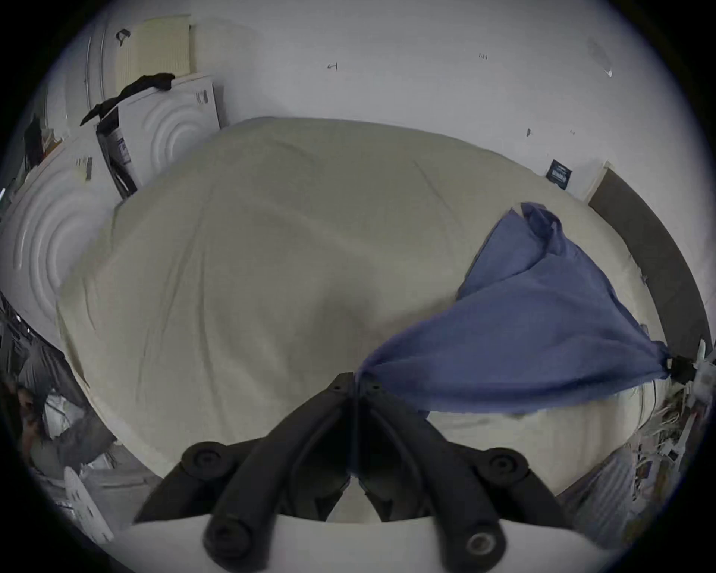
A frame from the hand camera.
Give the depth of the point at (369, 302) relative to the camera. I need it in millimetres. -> 214 millimeters.
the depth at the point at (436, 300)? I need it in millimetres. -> 222 millimeters.
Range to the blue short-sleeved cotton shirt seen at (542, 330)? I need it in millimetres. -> 186 millimeters.
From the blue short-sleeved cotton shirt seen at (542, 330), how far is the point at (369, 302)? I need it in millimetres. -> 212 millimeters.
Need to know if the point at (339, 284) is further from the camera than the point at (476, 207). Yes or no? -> No.
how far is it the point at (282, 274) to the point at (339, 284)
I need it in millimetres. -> 65 millimeters.
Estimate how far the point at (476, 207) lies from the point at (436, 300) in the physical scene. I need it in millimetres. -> 250 millimeters.
